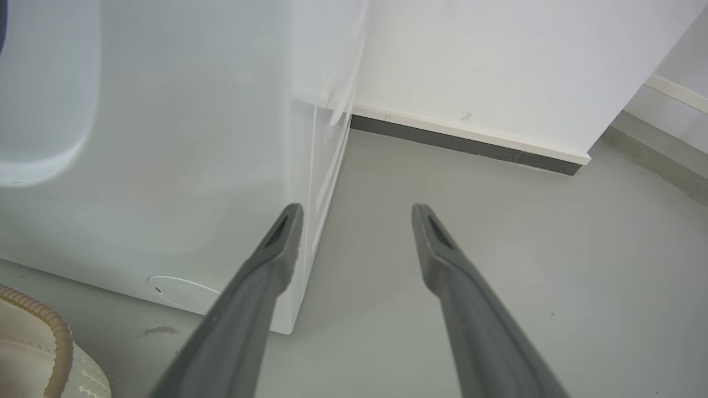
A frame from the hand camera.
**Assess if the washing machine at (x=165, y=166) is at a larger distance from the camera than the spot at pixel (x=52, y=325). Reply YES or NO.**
NO

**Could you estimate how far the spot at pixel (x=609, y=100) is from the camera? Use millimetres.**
That's 650 mm.

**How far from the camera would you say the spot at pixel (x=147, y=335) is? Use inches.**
Roughly 14 in from the viewpoint.

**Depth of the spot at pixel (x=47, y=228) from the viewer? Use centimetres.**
The spot at pixel (x=47, y=228) sits about 26 cm away.

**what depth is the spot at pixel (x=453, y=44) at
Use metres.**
About 0.64 m from the camera.

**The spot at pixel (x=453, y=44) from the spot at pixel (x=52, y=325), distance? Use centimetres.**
They're about 81 cm apart.

